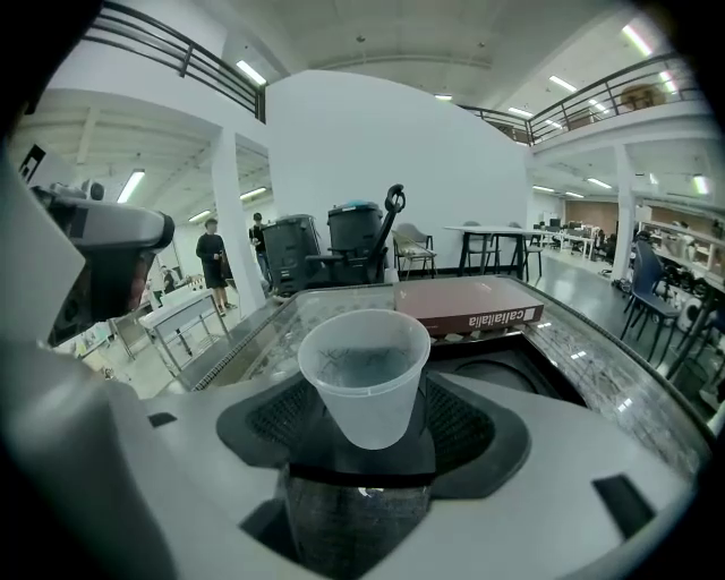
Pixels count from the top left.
Prompt: Give me the range from the camera to the pink book at pixel (470, 308). In metres, please. Round it.
Response: 0.2 m.

Prompt: Need depth of point (373, 178) from the camera. In metres, please. Round it.
Response: 2.0 m.

Prompt: From the pink book at pixel (470, 308), how far is point (390, 240), in metres? Round it.
Response: 2.2 m.

Prompt: Taking depth into account, what's the distance between point (442, 237) and point (233, 175), in metres? Round it.
Response: 2.8 m.

Prompt: Estimate the depth separation of point (442, 237) relative to point (233, 175). In metres, please. Round it.
Response: 0.7 m.

